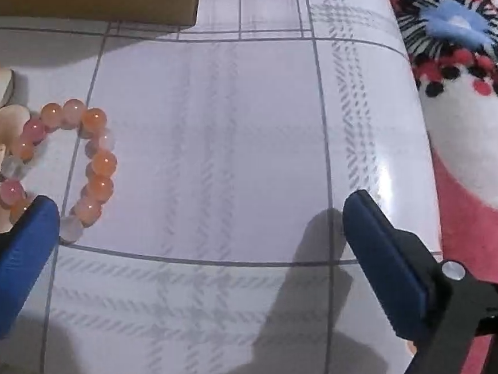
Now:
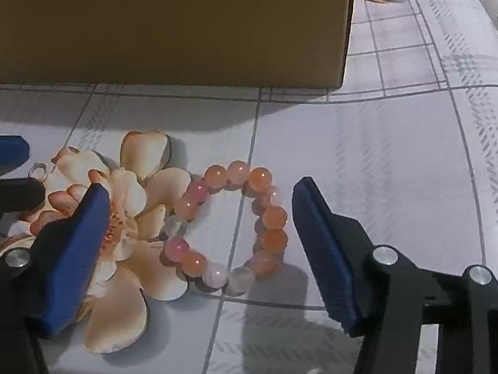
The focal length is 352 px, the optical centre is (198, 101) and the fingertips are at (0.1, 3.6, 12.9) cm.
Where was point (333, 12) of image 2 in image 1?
out of view
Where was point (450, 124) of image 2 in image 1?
[308, 76]
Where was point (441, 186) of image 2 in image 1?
[289, 141]
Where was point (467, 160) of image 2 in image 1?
[322, 116]
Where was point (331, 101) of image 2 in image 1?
[181, 39]
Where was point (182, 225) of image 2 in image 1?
[18, 166]
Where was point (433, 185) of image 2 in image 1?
[280, 139]
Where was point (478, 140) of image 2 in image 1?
[338, 97]
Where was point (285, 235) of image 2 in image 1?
[111, 182]
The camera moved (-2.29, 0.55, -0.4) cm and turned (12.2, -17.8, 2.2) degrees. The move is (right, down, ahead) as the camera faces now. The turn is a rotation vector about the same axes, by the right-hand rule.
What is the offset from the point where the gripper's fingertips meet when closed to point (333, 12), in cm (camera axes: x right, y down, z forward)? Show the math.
In image 1: out of view, so can't triangulate
Estimated depth ≈ 13.7 cm
Right of the camera ≈ 5.7 cm
Down from the camera ≈ -3.7 cm
Offset = (right, down, depth) − fingertips = (5.7, -3.7, 13.7) − (0.1, 3.6, 12.9) = (5.6, -7.3, 0.8) cm
Between the fingers? no
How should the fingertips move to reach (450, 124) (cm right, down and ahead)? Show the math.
In image 1: (308, 76)
Lens distortion: too large to triangulate
Estimated depth ≈ 12.9 cm
Right of the camera ≈ 11.4 cm
Down from the camera ≈ 1.0 cm
Offset = (right, down, depth) − fingertips = (11.4, 1.0, 12.9) − (0.1, 3.6, 12.9) = (11.3, -2.6, 0.0) cm
Between the fingers? no
